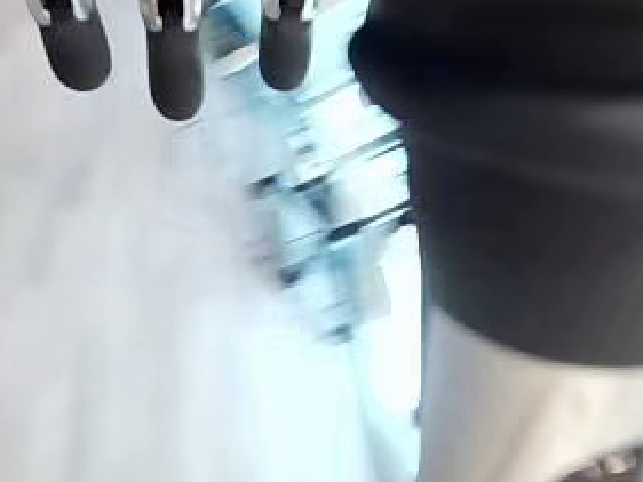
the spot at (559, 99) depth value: 6 cm
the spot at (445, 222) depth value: 8 cm
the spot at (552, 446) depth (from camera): 9 cm
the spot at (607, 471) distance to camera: 10 cm
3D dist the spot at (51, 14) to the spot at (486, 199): 11 cm
